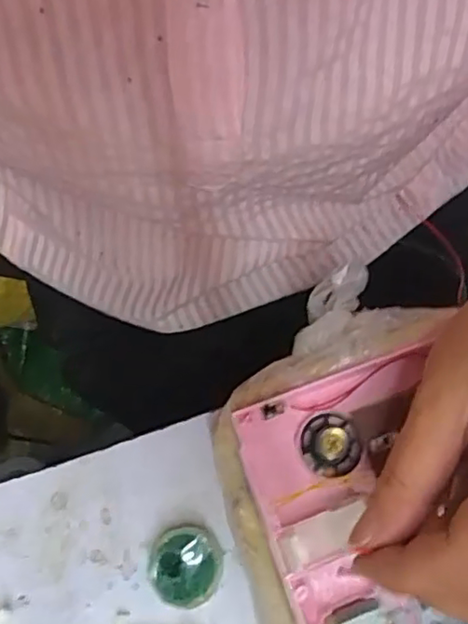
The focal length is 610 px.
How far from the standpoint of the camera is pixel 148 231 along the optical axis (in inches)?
14.52

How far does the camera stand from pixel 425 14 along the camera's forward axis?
230mm

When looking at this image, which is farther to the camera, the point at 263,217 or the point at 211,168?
the point at 263,217

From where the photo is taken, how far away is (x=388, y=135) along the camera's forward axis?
0.912 ft

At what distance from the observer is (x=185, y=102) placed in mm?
238

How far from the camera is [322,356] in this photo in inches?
11.46

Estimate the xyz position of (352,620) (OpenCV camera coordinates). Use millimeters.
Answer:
(47, 123, 242)

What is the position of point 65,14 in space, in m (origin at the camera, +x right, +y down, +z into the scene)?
(-0.058, -0.104, 0.211)

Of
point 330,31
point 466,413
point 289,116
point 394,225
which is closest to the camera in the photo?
point 466,413

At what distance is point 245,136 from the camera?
0.829 feet

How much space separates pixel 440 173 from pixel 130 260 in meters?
0.211

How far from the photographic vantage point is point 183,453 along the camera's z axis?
0.313 m

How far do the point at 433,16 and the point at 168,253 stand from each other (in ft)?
0.660

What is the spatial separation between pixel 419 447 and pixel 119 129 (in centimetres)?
16.4

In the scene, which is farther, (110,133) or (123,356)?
(123,356)

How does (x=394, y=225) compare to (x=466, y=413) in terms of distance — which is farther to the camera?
(x=394, y=225)

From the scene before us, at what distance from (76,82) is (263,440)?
0.174 m

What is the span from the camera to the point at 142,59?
0.225m

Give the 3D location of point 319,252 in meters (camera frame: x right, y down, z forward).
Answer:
(0.055, -0.038, 0.388)

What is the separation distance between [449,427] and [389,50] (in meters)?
0.149

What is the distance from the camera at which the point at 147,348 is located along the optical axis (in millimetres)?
491

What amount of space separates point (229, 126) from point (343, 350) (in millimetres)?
116

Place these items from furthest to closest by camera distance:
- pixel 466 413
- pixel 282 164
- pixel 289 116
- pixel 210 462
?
pixel 210 462 > pixel 282 164 > pixel 289 116 > pixel 466 413
